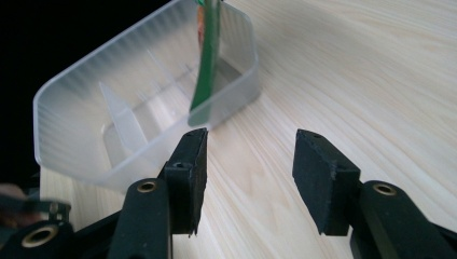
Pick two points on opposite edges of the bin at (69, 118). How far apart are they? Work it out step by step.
Physical size ≈ 23.9 cm
Edge pixels: (42, 166), (252, 28)
Size in the image = sqrt((252 - 42)^2 + (166 - 28)^2) = 251 px
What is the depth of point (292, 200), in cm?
21.4
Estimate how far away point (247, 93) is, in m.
0.271
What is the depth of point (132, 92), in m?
0.336
